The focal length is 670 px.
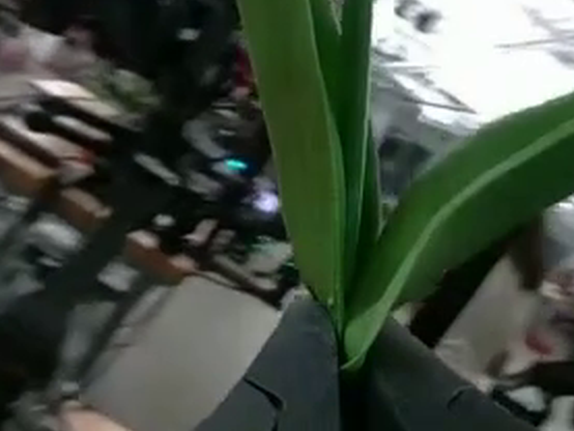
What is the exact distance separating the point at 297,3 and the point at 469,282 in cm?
64.6

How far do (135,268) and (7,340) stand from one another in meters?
1.03

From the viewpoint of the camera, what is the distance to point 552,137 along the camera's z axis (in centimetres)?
10.0

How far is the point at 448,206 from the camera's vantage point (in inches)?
3.97

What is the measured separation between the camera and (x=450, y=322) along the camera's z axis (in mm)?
721

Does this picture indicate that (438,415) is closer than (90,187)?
Yes

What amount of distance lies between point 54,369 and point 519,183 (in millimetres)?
715

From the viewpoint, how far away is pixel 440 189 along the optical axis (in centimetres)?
10.4

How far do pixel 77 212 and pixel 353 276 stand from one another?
164.7 centimetres

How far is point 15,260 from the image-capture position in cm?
256.8

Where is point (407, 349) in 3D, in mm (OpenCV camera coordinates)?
(15, 17, 85)

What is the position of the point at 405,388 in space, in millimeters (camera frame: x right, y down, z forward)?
(13, 20, 77)

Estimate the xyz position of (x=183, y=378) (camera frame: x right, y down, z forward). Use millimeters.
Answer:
(-462, 724, 2982)

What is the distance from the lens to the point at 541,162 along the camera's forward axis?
10.0cm

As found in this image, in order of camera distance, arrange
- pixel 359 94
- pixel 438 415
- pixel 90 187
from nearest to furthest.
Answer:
pixel 438 415 → pixel 359 94 → pixel 90 187

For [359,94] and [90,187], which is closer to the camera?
[359,94]

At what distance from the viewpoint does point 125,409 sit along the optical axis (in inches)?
99.14

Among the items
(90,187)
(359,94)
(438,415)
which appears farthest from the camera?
(90,187)

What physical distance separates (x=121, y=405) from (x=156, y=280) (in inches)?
39.55

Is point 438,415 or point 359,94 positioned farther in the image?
point 359,94

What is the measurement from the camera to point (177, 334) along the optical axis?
130.95 inches

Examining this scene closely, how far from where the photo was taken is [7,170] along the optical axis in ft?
5.41

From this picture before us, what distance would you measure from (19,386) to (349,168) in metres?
0.74
